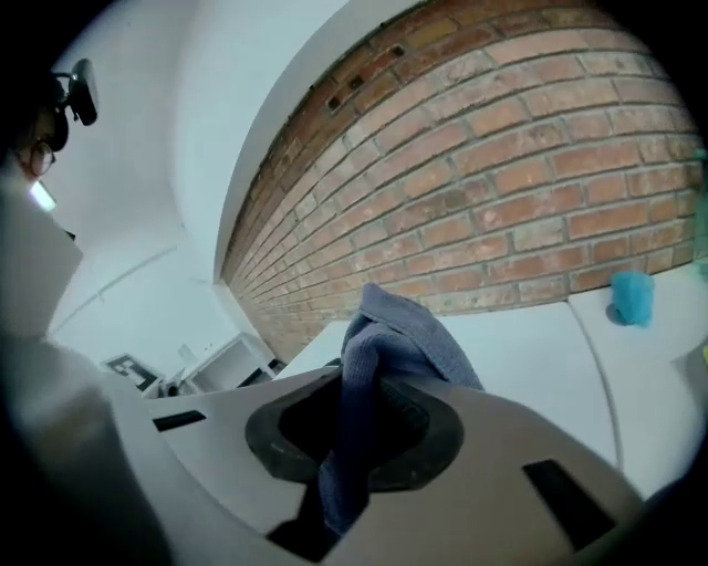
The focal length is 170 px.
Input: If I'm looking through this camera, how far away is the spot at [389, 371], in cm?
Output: 9.4 cm
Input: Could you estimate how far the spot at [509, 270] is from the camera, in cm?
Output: 28.3 cm
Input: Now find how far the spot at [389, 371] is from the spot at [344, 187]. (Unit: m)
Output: 0.449 m
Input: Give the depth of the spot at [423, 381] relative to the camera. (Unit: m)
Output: 0.081 m
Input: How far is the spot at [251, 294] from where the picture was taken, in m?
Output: 1.339 m
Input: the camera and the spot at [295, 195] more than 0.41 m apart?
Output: yes
